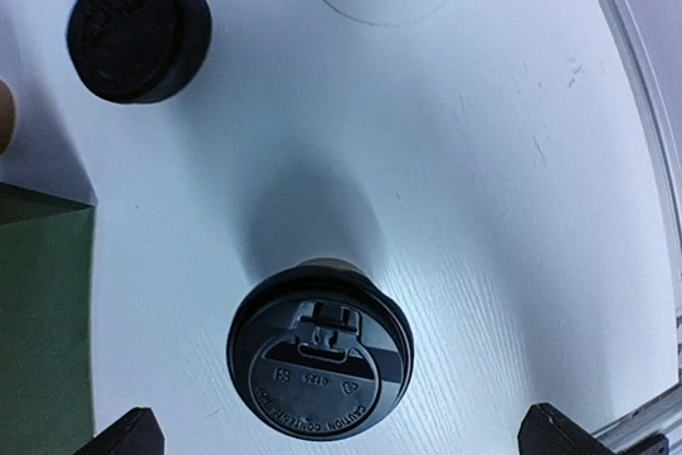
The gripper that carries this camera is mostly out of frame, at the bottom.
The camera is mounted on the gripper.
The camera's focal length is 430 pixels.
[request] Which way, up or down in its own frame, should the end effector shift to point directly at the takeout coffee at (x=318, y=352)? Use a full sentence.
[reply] For pointing at the takeout coffee at (x=318, y=352), the required vertical shift in the gripper frame is down.
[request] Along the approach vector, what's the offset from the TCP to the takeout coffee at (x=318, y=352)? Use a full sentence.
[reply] Measured along the approach axis, the fingertips are short of the takeout coffee at (x=318, y=352) by 78 mm.
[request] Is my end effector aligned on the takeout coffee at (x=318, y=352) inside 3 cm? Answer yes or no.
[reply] no
